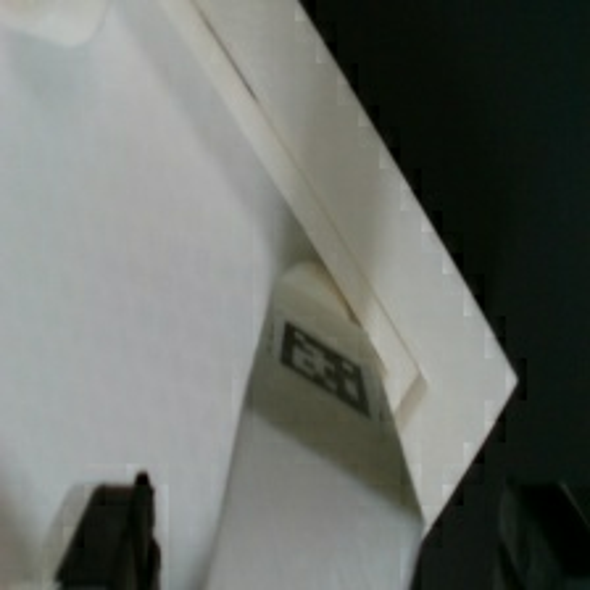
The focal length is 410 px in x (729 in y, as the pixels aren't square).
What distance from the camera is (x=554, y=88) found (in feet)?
0.478

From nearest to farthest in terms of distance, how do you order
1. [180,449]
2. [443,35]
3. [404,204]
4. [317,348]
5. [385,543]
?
[385,543], [317,348], [404,204], [443,35], [180,449]

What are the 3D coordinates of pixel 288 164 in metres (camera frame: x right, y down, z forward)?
(-0.003, -0.021, 0.126)

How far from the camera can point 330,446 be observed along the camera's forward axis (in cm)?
6.9

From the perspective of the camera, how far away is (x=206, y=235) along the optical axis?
155 millimetres

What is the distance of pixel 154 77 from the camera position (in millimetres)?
149

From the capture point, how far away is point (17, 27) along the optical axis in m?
0.133

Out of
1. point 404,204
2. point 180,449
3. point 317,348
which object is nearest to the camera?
point 317,348

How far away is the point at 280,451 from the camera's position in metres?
0.065

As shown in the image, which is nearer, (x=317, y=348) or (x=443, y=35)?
(x=317, y=348)

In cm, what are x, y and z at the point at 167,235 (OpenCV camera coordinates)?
(-4.9, -1.1, 15.6)

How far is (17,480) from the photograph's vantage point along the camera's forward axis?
16.9 centimetres

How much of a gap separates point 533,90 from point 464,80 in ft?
0.079

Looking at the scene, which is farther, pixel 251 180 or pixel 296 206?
pixel 251 180

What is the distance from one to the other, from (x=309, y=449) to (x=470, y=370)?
3.24 inches

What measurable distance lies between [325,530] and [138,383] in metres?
0.118

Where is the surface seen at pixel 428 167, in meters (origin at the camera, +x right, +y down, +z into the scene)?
(0.046, -0.025, 0.150)

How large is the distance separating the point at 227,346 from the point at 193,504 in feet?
0.132

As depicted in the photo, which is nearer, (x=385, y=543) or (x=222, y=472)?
(x=385, y=543)

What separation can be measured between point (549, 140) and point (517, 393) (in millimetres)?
53

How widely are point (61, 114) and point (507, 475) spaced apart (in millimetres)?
184

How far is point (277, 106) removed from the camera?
12.3cm

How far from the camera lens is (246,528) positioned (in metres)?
0.066
